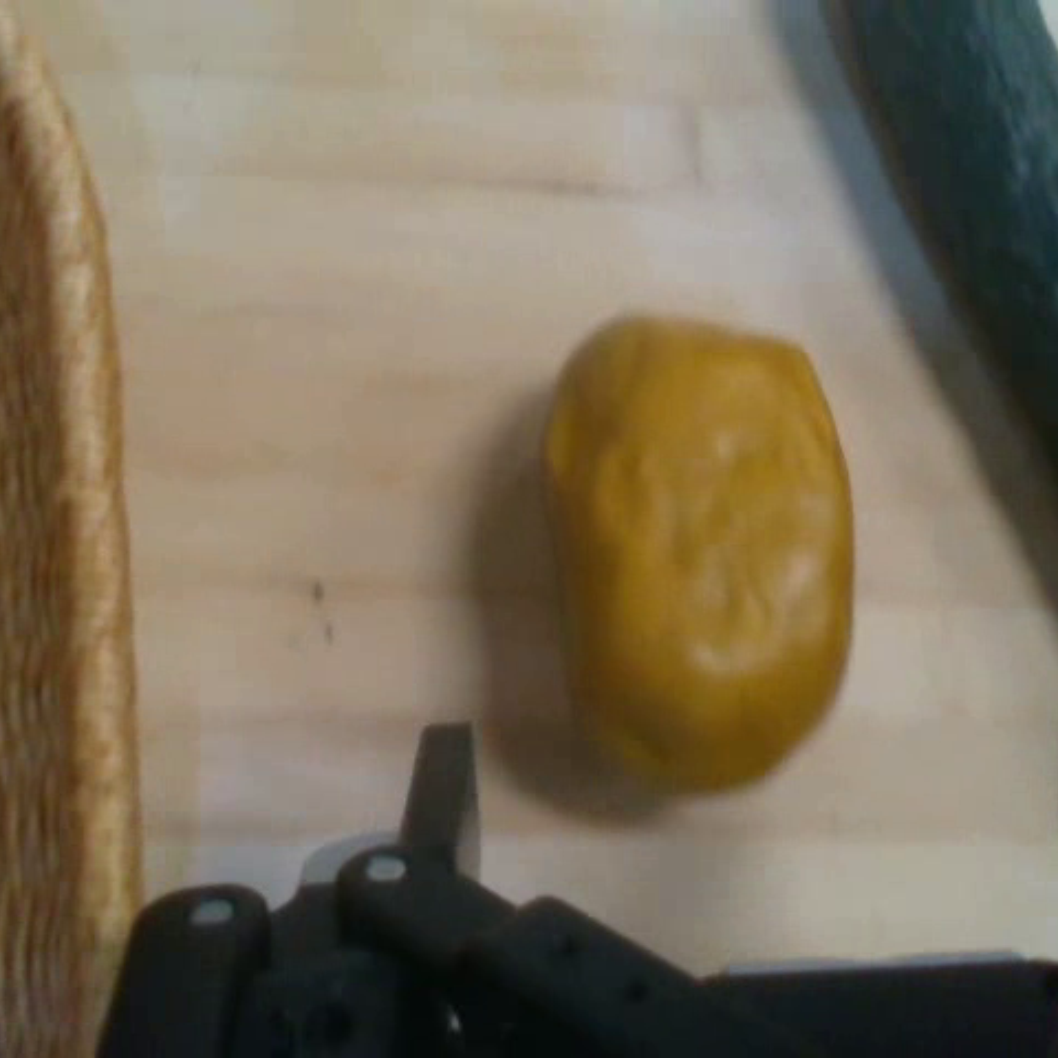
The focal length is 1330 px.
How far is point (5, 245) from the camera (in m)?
0.242
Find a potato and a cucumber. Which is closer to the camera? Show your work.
Potato: pixel (704, 547), depth ≈ 23.3 cm
Cucumber: pixel (1048, 285), depth ≈ 27.9 cm
Comparison: 23.3 < 27.9
Closer: potato
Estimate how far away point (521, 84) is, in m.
0.313
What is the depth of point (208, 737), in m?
0.262
